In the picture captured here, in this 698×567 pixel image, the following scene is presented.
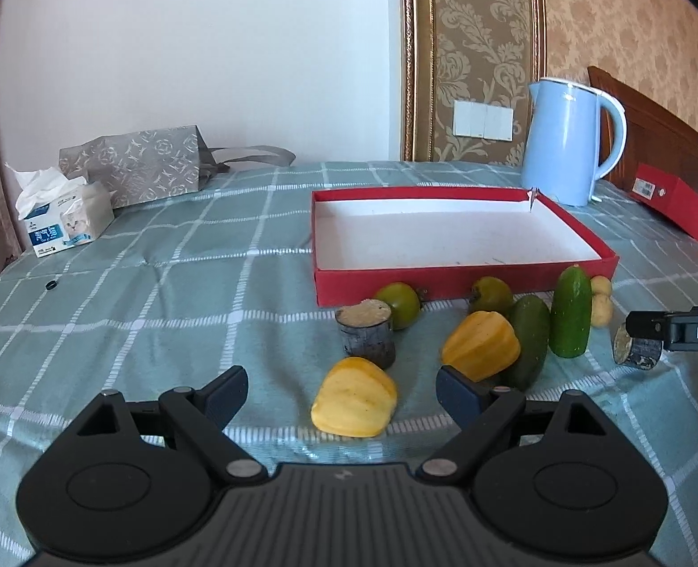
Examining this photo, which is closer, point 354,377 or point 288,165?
point 354,377

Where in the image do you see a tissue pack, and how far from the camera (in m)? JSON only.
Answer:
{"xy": [63, 217], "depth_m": 0.350}

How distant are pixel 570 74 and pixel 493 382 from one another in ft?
3.485

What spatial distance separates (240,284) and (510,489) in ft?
0.902

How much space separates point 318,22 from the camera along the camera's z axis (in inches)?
24.83

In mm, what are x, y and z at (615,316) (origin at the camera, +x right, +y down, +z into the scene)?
(260, 30, 247)

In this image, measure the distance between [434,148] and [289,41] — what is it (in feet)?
1.481

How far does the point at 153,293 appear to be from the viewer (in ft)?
0.918

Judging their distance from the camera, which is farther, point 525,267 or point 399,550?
point 525,267

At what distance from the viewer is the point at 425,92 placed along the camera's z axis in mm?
672

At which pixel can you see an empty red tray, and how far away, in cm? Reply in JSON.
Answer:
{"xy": [458, 286], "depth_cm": 26.0}

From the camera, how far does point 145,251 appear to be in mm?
352

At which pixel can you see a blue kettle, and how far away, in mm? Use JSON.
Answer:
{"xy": [565, 143], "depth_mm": 475}

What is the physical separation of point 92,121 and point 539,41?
4.062 ft

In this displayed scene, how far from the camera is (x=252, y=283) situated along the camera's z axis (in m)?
0.289

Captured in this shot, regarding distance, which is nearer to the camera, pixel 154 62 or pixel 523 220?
pixel 523 220

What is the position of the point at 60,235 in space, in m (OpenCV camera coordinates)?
(-0.436, -0.076, 0.361)

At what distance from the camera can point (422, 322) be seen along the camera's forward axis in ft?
0.815

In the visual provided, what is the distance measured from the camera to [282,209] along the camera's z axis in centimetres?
44.8

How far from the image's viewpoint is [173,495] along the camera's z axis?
46mm
